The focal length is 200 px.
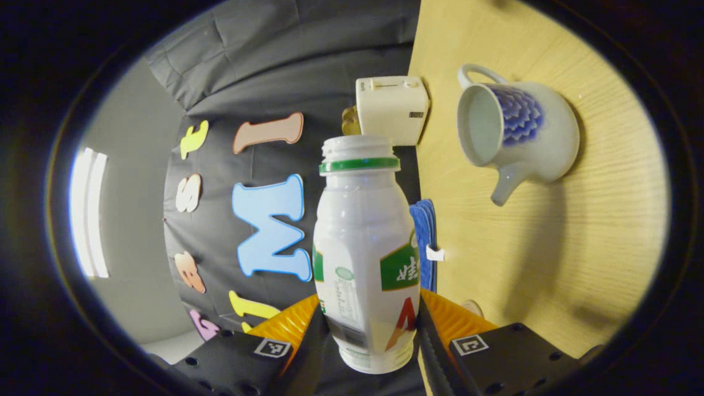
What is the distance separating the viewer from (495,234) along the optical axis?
0.190 meters

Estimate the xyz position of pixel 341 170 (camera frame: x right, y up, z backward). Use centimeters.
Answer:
(-0.5, 1.4, -8.7)

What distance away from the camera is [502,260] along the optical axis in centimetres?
16.9

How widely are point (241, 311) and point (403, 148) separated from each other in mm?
1001

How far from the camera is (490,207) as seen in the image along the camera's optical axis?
20.4 cm

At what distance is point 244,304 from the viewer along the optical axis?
63.7cm

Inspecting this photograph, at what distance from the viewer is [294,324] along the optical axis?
85 mm

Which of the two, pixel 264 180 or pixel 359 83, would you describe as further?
pixel 264 180

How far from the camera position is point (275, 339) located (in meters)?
0.069

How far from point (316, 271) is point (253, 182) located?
2.239 feet

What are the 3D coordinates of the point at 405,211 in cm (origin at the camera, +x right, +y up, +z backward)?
(2.5, -0.7, -9.2)

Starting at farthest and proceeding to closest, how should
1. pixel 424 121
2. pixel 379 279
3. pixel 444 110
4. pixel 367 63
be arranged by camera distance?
pixel 367 63
pixel 424 121
pixel 444 110
pixel 379 279

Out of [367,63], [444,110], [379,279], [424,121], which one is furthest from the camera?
[367,63]

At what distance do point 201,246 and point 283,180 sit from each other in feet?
1.898

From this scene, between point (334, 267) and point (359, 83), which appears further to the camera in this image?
point (359, 83)

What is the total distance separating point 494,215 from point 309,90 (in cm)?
75.4

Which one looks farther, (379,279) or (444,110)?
(444,110)

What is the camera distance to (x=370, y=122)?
449 mm

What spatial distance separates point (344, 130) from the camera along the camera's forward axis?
555mm

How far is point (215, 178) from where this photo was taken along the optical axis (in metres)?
0.715

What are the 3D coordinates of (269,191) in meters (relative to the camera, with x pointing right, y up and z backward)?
(-0.289, 0.029, -0.656)

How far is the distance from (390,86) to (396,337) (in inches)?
18.76
